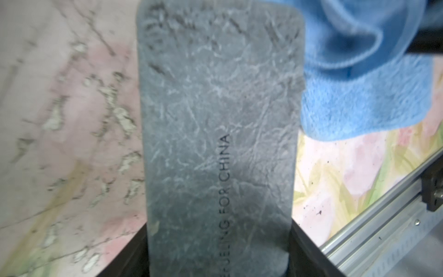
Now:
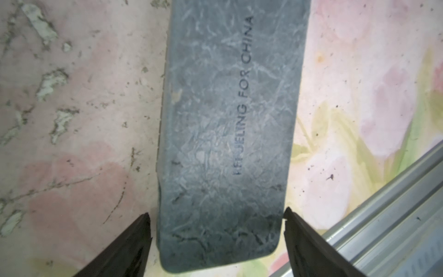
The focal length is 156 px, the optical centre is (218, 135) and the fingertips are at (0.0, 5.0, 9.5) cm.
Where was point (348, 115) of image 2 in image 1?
[335, 167]
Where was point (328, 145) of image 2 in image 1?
[320, 190]
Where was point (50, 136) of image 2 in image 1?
[124, 198]
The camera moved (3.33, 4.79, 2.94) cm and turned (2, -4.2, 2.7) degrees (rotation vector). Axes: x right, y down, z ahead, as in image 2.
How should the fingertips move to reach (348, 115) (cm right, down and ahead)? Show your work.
In image 1: (335, 167)
Lens distortion: small
With the camera's turn undone = (335, 167) rotated by (-2, 4.2, -2.7) degrees = (357, 169)
Shift in y = 169 − 115 = 54 px
Pixels from centre = 169 − 135 = 34 px
Depth = (focal length × move down − pixels from centre × move ahead) / shift = (156 × 4.79 − 34 × 2.94) / 54 = (747.24 − 99.96) / 54 = 647.28 / 54 = 12.0 cm
Right of the camera ≈ 10.1 cm
Down from the camera ≈ -1.4 cm
From the fingertips = (right, down, depth) − fingertips = (10.1, -1.4, 12.0) − (0.0, 5.0, 9.5) = (10.1, -6.4, 2.5) cm
Would closing now pinch that exact spot? no
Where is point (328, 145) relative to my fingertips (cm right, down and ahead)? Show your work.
In image 1: (320, 190)
Lens distortion: small, but non-square pixels can throw off triangulation
Depth ≈ 12.8 cm
Right of the camera = (x − centre x) × depth / focal length = (328 − 218) × 12.8 / 156 = 9.0 cm
Down from the camera = (y − centre y) × depth / focal length = (145 − 135) × 12.8 / 156 = 0.8 cm
From the fingertips = (right, down, depth) − fingertips = (9.0, 0.8, 12.8) − (0.0, 5.0, 9.5) = (9.0, -4.2, 3.3) cm
Would closing now pinch that exact spot? no
